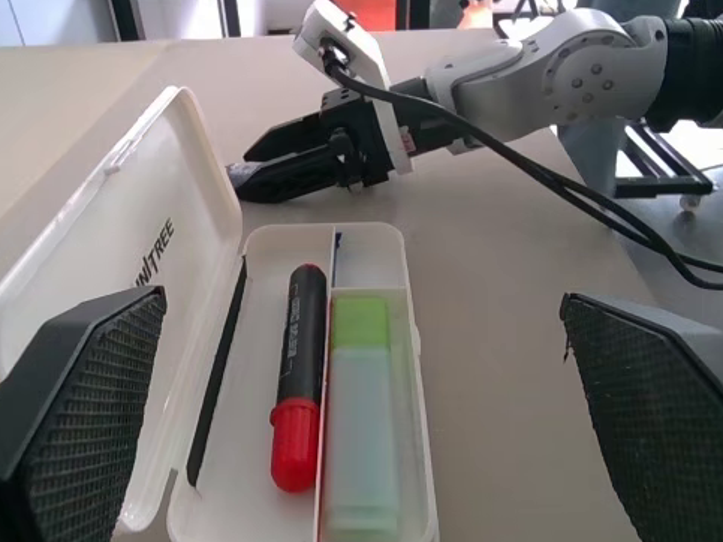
<question>How much farther into the scene does pixel (475, 78) lie than pixel (90, 422)?</question>
<answer>Approx. 11.0 inches.</answer>
<question>Looking at this photo, what's the depth of the red marker located at (294, 369)?</question>
<answer>Approx. 9.3 inches.</answer>
<question>How far is pixel (527, 259) away from the red marker located at (294, 369)?</question>
<answer>Approx. 5.7 inches.</answer>
